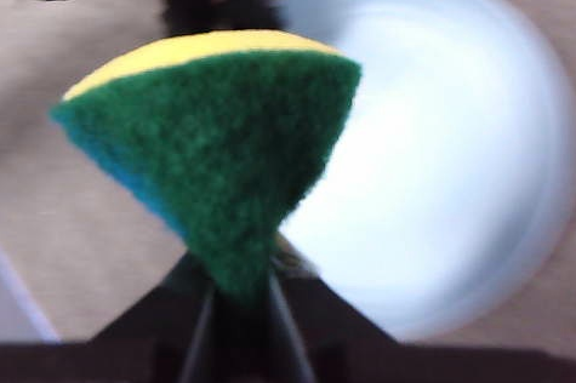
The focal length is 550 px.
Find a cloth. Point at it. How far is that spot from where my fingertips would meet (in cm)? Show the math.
Where the fingertips would meet: pixel (239, 238), depth ≈ 13.4 cm
Cloth: pixel (220, 159), depth ≈ 8.9 cm
Forward = object depth - fingertip depth = 8.9 - 13.4 = -4.5 cm
Right of the fingertips ≈ -0.3 cm
Down from the fingertips ≈ -2.2 cm
Distance = √(forward² + right² + down²) = √((-4.5)² + (-0.3)² + (-2.2)²) = 5.0 cm
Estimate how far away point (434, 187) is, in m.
0.320
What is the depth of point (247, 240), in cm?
9.5
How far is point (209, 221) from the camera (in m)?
0.093
